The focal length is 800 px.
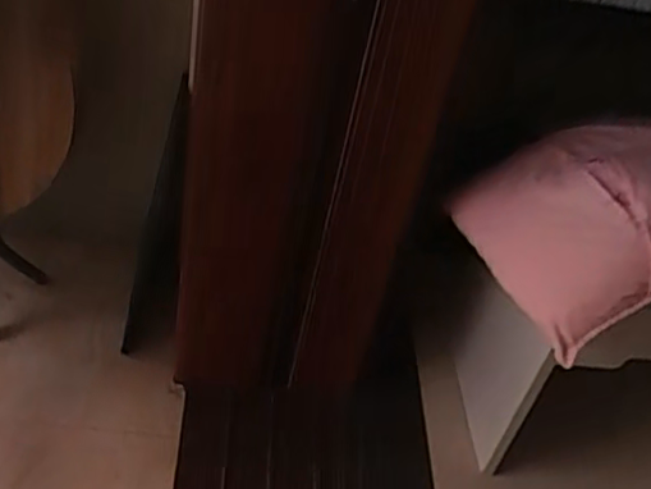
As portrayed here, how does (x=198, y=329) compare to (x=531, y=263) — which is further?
(x=198, y=329)

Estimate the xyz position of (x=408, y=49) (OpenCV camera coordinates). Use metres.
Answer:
(0.084, -0.205, 0.874)

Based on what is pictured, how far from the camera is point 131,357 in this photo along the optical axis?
1.38 metres

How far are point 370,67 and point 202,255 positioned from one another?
1.818 ft

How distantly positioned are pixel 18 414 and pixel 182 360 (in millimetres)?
293

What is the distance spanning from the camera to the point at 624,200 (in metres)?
1.01

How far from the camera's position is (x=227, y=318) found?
138.2 centimetres

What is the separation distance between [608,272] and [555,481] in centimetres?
48.4

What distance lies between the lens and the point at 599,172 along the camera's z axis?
1.04 meters

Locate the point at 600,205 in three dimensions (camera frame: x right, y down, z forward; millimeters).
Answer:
(326, -45, 1013)

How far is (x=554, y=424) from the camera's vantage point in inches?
54.02

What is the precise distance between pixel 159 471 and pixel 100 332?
32.2 cm

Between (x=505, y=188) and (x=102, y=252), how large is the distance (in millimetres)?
737

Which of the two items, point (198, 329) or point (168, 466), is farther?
point (198, 329)

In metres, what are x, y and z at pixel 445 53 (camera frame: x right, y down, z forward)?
(0.135, -0.220, 0.960)

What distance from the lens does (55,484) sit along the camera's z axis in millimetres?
1150

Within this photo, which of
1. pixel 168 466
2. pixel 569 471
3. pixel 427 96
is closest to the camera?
pixel 427 96

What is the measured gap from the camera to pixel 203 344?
1390 millimetres

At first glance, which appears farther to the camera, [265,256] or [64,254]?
[64,254]

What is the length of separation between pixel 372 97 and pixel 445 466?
634mm

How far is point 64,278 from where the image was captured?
57.41 inches

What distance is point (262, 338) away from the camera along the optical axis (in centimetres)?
139.5

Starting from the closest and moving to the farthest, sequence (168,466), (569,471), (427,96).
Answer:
(427,96) → (168,466) → (569,471)
